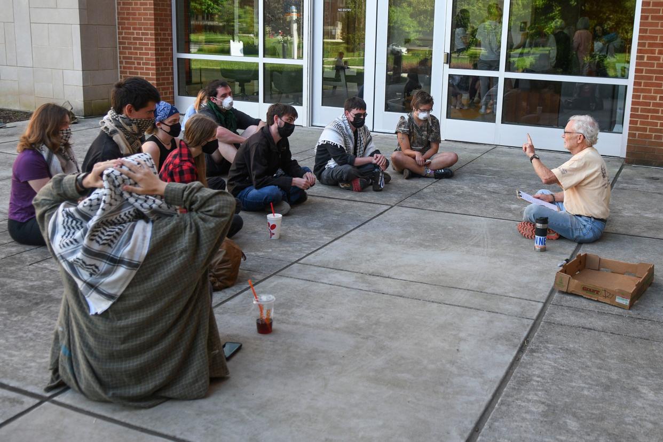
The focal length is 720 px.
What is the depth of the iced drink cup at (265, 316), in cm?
439.1
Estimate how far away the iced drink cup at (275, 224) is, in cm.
632.8
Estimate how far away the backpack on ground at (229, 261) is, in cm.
509.8
